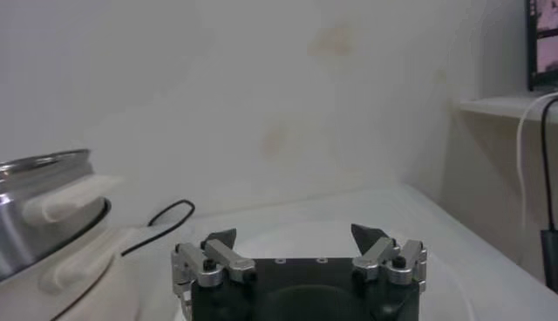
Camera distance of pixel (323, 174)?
It's about 0.626 metres away.
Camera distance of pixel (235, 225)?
It's about 0.576 metres away.
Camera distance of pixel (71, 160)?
It's about 0.289 metres away.
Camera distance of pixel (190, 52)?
It's about 0.552 metres away.
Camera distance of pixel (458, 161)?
It's about 0.627 metres away.
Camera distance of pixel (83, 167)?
It's about 0.305 metres away.
